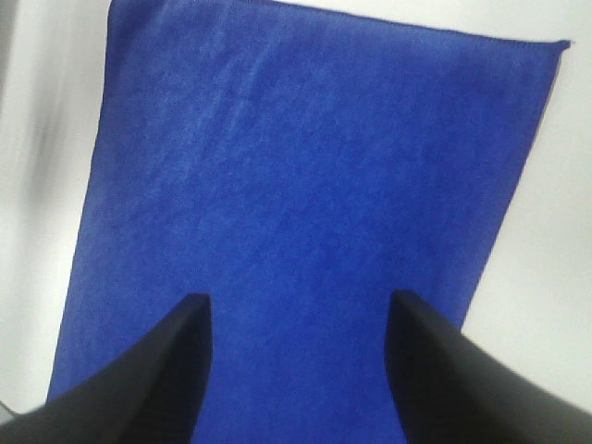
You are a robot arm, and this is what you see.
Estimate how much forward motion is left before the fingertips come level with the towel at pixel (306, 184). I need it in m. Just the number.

0.208

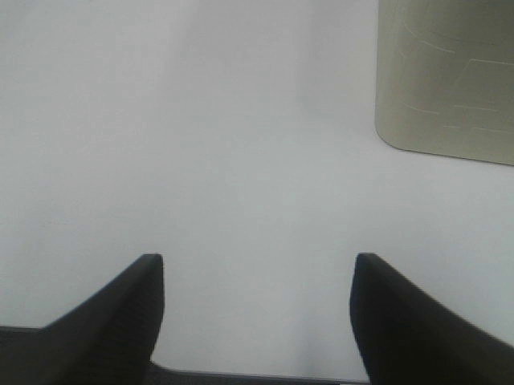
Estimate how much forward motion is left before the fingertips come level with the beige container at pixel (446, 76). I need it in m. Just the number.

0.227

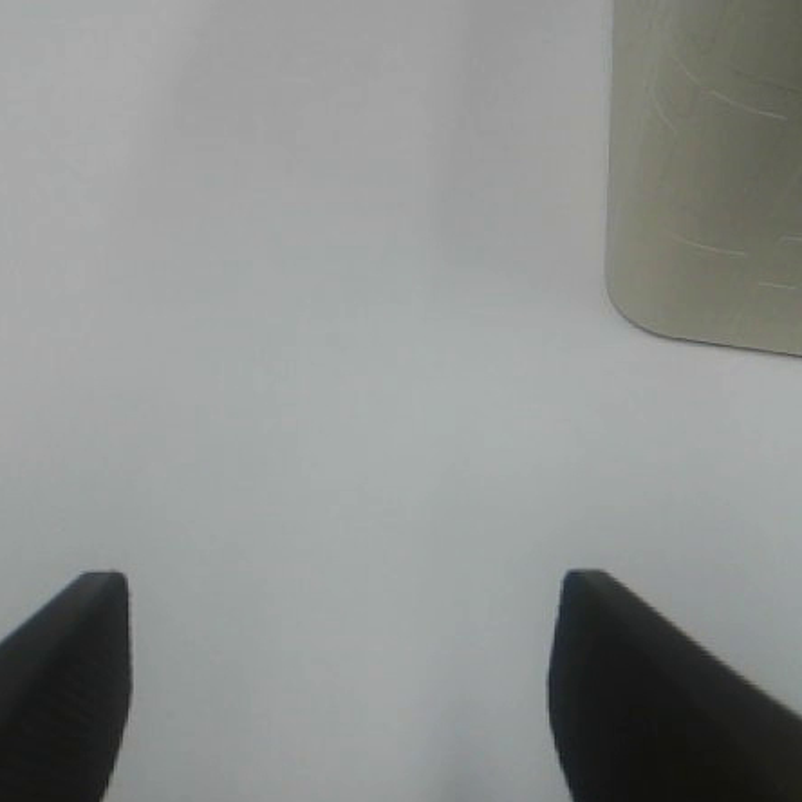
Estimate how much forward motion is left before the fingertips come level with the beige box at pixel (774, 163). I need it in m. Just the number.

0.224

